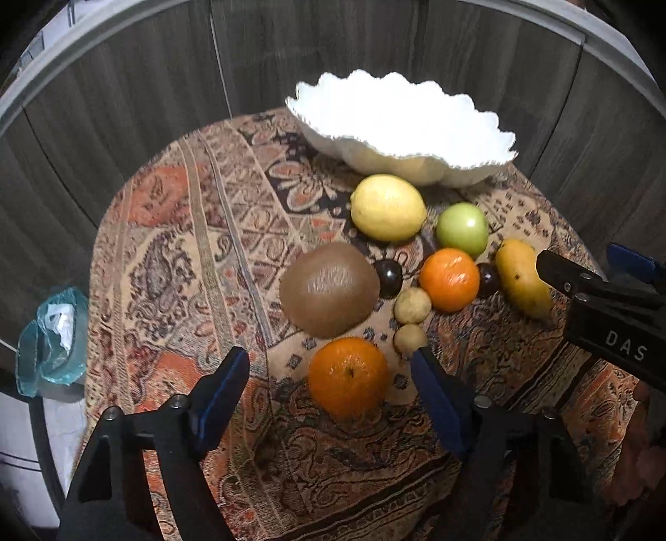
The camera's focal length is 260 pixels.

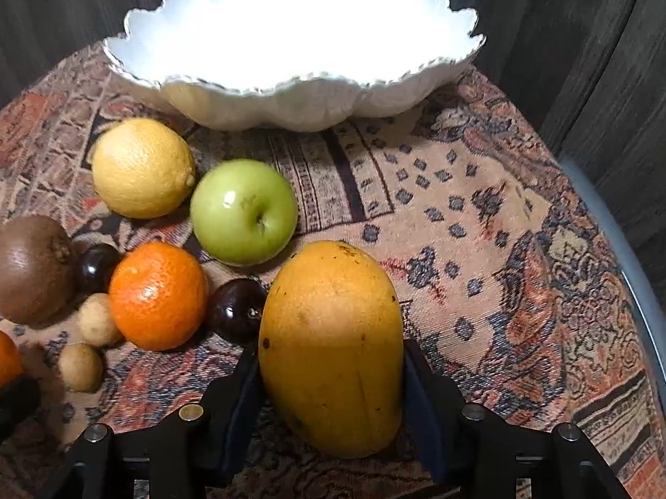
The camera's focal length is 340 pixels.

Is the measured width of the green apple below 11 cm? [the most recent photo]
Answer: yep
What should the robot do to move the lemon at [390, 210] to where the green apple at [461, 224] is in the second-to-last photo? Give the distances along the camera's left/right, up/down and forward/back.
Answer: right by 6.0 cm; down by 0.7 cm; back by 0.1 cm
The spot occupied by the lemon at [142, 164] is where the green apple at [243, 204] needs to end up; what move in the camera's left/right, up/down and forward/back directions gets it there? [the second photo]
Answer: left by 5.6 cm; up by 2.4 cm; forward by 0.8 cm
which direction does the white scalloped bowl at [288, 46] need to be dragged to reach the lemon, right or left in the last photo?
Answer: left
